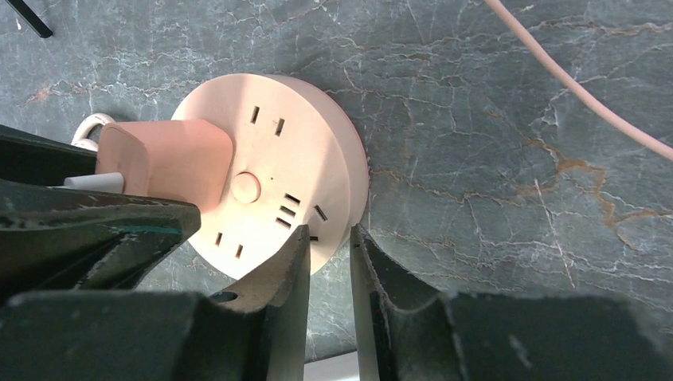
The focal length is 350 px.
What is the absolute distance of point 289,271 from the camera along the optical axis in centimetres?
9.2

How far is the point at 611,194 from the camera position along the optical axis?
0.129 metres

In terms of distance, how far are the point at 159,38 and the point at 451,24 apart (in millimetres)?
174

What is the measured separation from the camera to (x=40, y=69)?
0.882ft

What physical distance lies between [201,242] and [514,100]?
0.508ft

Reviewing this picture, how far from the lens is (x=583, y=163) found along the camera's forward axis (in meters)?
0.131

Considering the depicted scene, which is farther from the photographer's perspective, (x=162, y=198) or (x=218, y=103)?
(x=218, y=103)

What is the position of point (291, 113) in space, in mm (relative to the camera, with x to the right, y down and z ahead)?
(-19, -32, 144)

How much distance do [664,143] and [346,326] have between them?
0.513 ft

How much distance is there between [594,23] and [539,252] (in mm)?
88

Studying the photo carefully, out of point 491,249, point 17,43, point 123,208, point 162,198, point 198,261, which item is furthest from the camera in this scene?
point 17,43

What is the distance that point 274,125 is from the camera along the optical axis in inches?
5.81

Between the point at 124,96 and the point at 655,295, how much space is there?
302mm

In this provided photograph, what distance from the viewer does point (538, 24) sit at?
13.0 centimetres

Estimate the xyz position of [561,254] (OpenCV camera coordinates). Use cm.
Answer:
(9.1, 2.6, 13.9)

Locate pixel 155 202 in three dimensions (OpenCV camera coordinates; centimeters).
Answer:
(-6.2, 0.4, 11.7)

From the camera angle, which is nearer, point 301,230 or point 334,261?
point 301,230

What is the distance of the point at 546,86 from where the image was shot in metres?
0.132

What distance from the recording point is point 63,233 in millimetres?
88

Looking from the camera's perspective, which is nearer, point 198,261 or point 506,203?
point 506,203

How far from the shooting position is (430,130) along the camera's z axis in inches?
6.02

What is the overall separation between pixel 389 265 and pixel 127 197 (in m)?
0.084

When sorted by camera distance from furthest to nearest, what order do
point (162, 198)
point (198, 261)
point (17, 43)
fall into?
point (17, 43)
point (198, 261)
point (162, 198)
